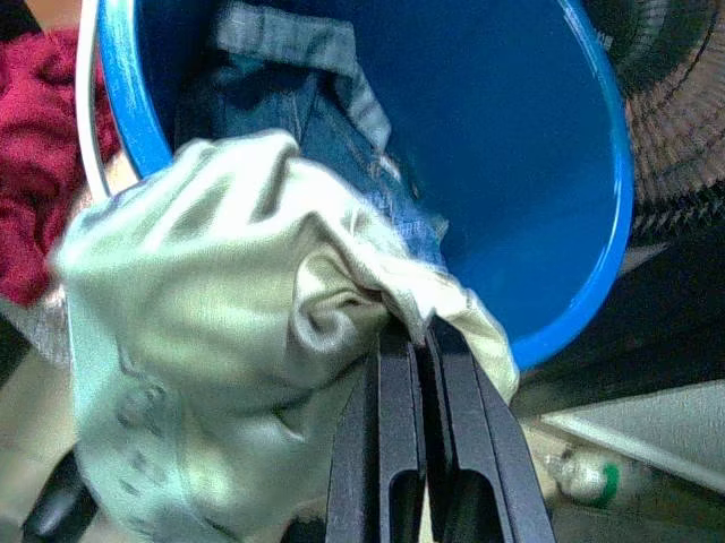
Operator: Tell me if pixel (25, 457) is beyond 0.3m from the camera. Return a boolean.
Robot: true
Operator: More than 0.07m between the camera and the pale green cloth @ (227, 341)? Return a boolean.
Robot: true
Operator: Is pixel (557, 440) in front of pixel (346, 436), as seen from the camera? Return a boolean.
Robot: false
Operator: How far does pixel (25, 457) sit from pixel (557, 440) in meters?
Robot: 0.774
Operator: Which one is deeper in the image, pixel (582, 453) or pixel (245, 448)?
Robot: pixel (582, 453)
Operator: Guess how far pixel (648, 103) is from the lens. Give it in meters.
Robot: 0.328
